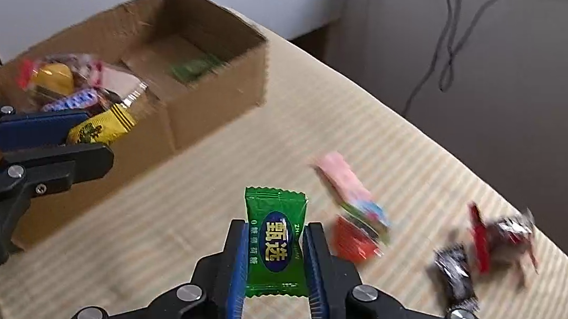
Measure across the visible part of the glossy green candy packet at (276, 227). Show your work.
Real size ≈ 4.1 cm
Opposite edges: (276, 189), (277, 294)
Size in pixels = √((277 − 276)² + (294 − 189)²) = 105 px
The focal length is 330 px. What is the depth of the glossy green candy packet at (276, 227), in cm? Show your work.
Distance from the camera = focal length × real size ÷ size in pixels = 330 × 4.1 ÷ 105 = 12.9 cm
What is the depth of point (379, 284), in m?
0.19
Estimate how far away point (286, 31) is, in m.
0.58
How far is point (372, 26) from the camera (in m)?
0.60
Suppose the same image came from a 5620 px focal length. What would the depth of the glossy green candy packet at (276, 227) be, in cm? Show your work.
Distance from the camera = focal length × real size ÷ size in pixels = 5620 × 4.1 ÷ 105 = 219.4 cm
